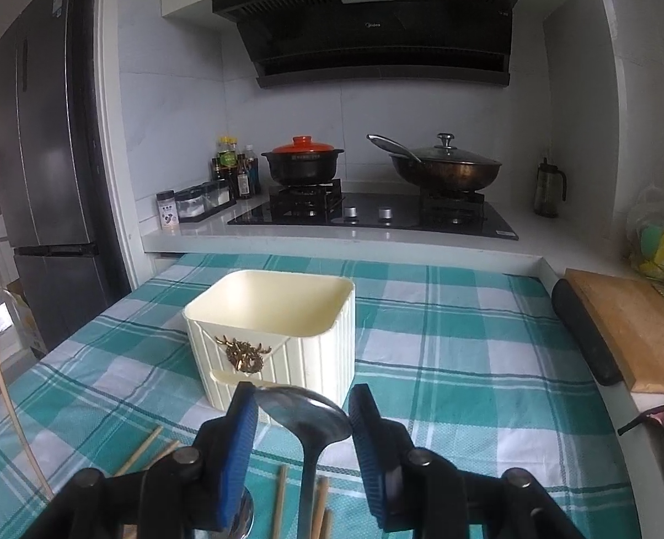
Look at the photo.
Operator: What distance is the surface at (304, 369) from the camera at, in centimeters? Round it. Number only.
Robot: 29
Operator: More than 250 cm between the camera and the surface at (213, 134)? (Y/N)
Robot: N
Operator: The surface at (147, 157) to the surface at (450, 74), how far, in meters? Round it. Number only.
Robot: 1.00
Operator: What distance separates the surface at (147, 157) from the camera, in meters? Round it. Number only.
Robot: 0.87
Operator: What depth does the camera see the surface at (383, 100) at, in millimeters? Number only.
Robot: 1123
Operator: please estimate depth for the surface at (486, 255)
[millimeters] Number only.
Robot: 664
